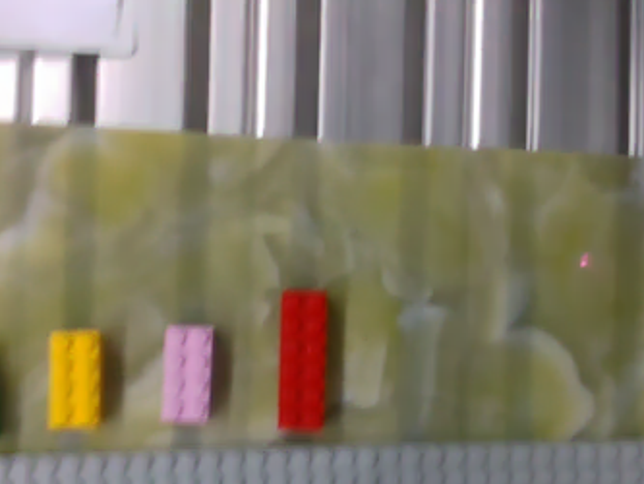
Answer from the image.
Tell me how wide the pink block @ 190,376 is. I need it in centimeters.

1.6 centimeters

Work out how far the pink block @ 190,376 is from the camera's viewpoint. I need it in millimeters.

295 millimeters

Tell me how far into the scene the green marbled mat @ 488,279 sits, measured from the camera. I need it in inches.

12.4 inches

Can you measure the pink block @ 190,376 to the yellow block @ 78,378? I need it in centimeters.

3.7 centimeters

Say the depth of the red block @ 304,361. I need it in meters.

0.298 meters

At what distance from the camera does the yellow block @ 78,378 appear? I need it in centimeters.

29.2 centimeters

